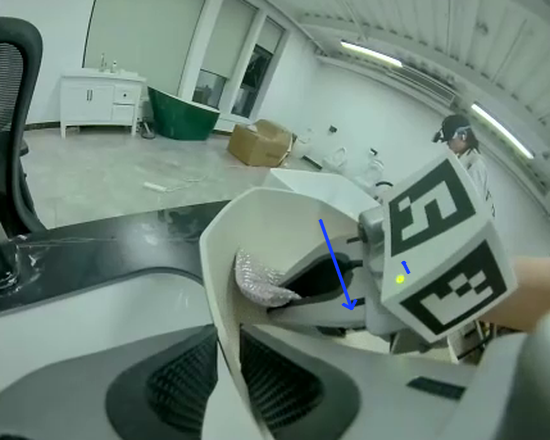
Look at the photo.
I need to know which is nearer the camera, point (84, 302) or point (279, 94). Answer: Point (84, 302)
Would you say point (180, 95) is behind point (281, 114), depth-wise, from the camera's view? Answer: No
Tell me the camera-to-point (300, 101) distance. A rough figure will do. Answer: Approximately 4.6 meters
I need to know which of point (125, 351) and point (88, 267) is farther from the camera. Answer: Point (88, 267)
